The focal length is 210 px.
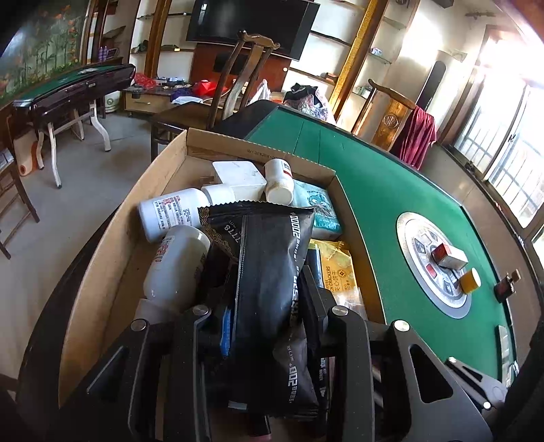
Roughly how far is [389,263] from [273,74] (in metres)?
2.186

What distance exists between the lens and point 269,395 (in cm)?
6.3

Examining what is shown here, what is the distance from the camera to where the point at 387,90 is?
94.7cm

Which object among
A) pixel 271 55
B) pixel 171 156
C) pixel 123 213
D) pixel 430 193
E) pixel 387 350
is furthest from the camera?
pixel 271 55

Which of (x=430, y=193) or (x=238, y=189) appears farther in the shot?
(x=430, y=193)

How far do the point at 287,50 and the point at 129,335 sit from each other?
2.210 meters

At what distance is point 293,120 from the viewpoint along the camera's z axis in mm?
517

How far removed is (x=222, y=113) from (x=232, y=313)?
3.472ft

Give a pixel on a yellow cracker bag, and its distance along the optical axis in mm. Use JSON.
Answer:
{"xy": [335, 265], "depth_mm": 166}

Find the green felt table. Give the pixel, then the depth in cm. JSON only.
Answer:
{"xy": [391, 190], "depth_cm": 39.5}

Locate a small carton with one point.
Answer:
(448, 257)

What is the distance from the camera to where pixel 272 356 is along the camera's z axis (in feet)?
0.242

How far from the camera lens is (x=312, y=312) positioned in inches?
3.08

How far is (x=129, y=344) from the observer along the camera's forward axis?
0.174 ft

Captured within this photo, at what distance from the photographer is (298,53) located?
4.898ft

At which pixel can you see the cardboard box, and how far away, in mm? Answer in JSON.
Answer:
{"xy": [112, 258], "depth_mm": 114}

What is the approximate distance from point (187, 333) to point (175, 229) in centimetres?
8.2

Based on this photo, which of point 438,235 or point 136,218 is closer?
point 136,218

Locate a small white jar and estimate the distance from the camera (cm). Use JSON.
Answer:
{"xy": [278, 182], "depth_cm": 21.2}

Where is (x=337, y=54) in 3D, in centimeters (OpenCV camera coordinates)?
(68.2, -166.6, 150.3)

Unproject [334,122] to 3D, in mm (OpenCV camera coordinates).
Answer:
(653, -994, 1847)

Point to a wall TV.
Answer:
[251,24]

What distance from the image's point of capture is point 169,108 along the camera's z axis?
1706mm
